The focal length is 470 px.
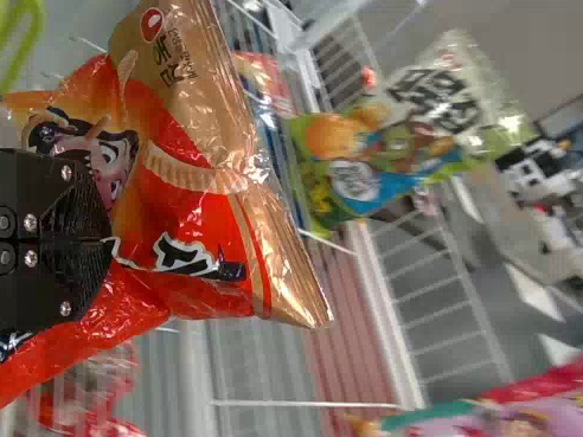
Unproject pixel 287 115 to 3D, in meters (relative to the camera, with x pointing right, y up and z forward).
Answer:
(-0.006, 0.126, 0.579)

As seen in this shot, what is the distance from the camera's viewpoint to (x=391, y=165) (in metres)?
0.423

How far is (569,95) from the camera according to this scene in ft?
6.961

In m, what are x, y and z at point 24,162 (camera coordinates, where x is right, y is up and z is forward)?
(-0.073, 0.015, 0.124)

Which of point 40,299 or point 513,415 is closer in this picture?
point 40,299

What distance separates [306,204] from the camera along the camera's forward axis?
0.460 metres

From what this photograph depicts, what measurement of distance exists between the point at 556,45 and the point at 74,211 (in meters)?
2.204

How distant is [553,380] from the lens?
31.7cm

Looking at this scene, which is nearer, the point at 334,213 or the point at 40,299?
the point at 40,299

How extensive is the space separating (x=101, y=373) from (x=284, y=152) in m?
0.380

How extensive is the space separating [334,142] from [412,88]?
0.293 ft

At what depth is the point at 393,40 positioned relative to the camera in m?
1.899

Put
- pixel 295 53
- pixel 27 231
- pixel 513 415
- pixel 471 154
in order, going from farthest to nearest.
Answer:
pixel 295 53, pixel 471 154, pixel 513 415, pixel 27 231

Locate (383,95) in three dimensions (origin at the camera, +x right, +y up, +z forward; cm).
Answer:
(9.1, 12.3, 47.6)

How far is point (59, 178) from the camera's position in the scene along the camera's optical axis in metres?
0.137

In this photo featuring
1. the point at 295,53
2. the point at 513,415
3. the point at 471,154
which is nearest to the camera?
the point at 513,415

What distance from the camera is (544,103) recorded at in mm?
2146

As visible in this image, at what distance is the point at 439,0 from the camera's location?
1795 mm

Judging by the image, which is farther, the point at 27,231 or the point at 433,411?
the point at 433,411

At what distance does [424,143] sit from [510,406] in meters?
0.220

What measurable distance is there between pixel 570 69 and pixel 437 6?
26.27 inches

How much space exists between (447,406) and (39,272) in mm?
306

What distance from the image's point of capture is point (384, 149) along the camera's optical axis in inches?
16.97
